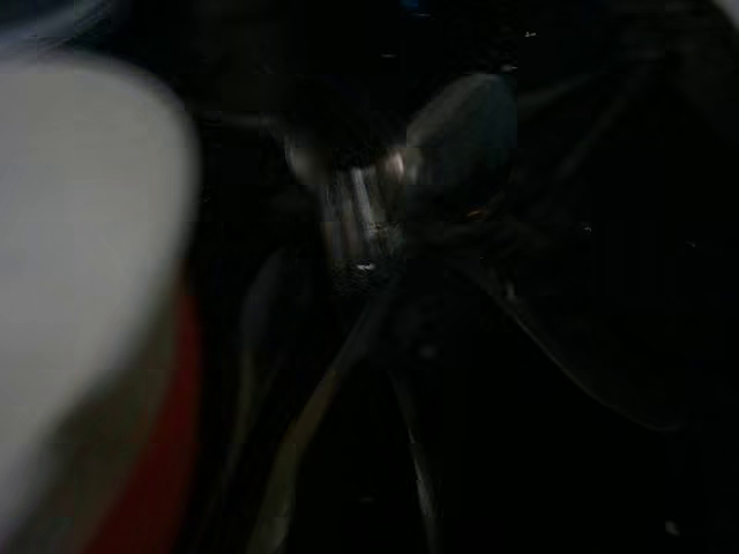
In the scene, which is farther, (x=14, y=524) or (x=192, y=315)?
(x=192, y=315)

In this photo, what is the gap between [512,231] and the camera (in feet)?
0.359

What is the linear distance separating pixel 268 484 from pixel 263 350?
0.97 inches

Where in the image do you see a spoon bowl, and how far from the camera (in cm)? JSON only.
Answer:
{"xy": [462, 139], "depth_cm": 11.1}

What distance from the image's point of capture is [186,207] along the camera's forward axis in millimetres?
101

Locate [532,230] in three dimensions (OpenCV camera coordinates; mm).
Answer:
(37, -11, 111)

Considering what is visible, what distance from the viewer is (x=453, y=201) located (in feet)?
0.353

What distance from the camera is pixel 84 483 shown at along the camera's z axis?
70 mm

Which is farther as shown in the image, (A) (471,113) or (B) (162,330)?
(A) (471,113)

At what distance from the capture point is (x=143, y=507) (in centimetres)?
7.3

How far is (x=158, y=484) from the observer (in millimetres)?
75

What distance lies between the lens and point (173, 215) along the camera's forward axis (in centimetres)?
9.6

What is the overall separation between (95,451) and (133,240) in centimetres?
3.9

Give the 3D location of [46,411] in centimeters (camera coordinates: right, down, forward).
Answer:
(-5.3, 2.2, 7.5)

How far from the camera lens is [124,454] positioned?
0.240 ft

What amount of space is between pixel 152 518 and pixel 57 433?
20 mm
